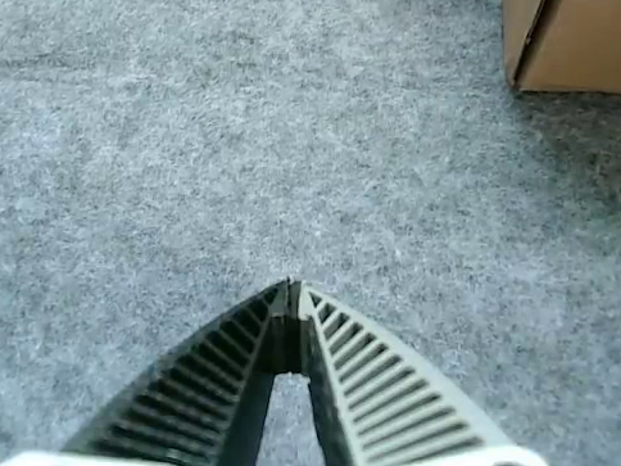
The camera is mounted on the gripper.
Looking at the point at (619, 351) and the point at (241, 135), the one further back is the point at (241, 135).
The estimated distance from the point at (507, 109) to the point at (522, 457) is 12.0 centimetres.
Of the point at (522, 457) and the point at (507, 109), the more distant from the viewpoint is the point at (507, 109).
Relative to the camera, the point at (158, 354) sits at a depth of 15.7 centimetres.
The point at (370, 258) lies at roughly 16.0 centimetres from the camera.
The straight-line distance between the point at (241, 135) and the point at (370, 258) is 5.5 centimetres.
